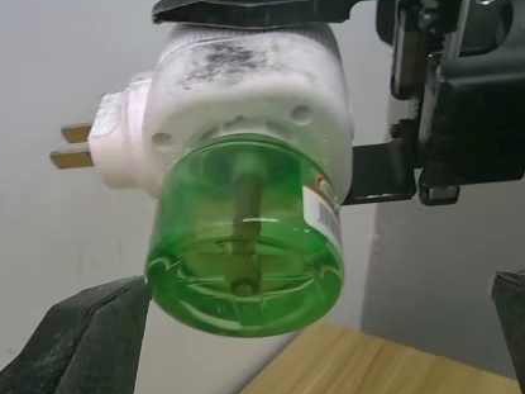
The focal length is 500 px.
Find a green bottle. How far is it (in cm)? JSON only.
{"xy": [246, 261], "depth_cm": 10.0}
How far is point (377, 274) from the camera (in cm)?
75.3
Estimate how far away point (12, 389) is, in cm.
6.3
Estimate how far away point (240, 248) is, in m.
0.10
